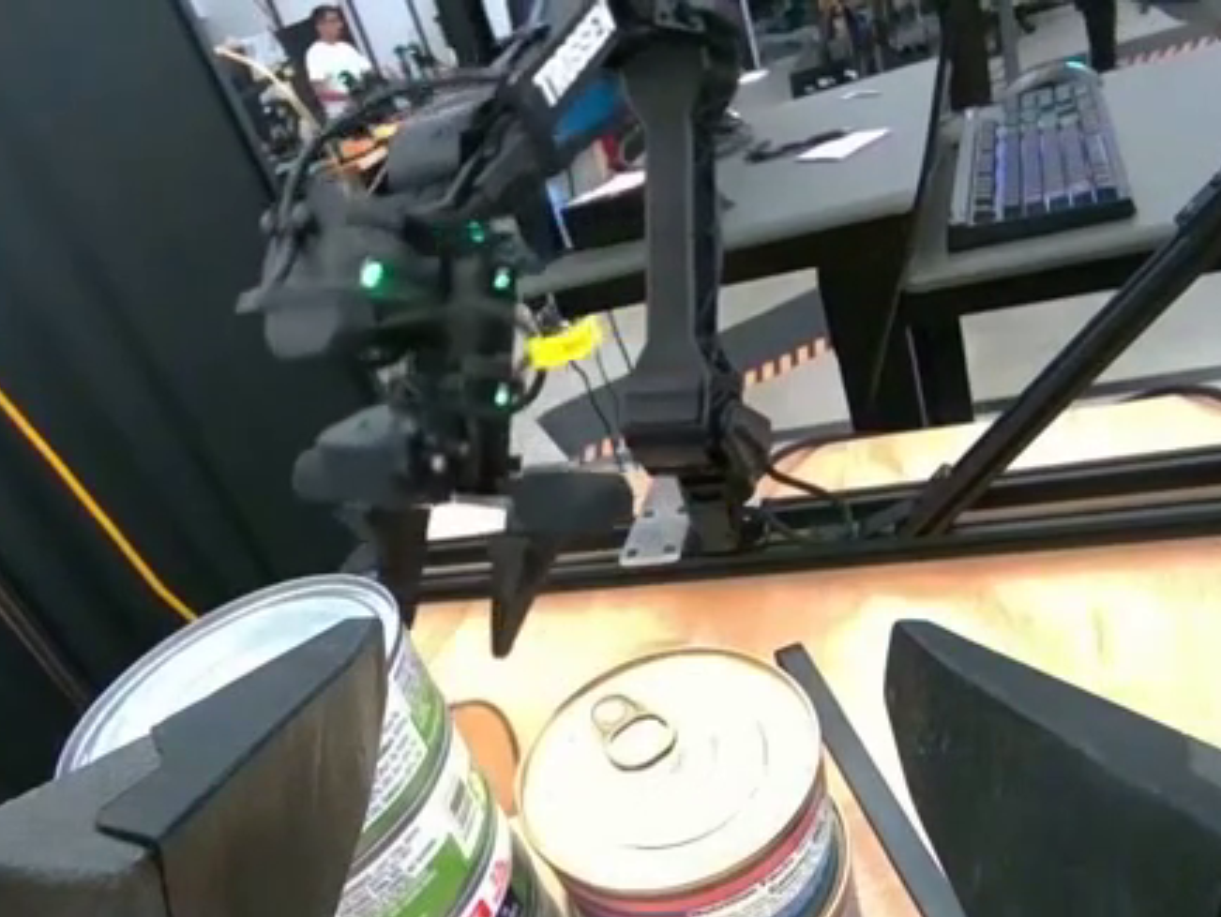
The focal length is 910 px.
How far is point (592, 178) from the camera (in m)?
1.001
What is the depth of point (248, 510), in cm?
185.4
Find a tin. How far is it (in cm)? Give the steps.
Position in the image: (679, 817)
Edges: (570, 892), (817, 735)
Size in the image = √((817 − 570)² + (892 − 735)²) = 293 px
Real size ≈ 7.8 cm
Distance from the camera = focal length × real size / size in the image = 910 × 7.8 / 293 = 24.2 cm
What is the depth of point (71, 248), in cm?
158.1
